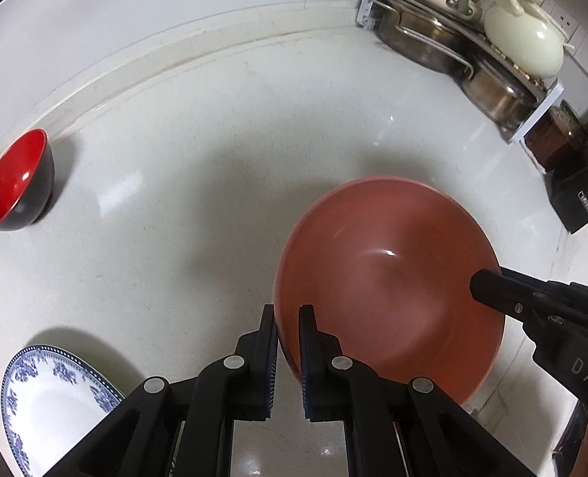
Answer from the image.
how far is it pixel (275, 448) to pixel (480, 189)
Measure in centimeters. 35.1
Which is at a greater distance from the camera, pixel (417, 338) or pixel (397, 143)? pixel (397, 143)
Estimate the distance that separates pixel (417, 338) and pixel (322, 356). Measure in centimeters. 9.7
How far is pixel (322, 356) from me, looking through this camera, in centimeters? 8.3
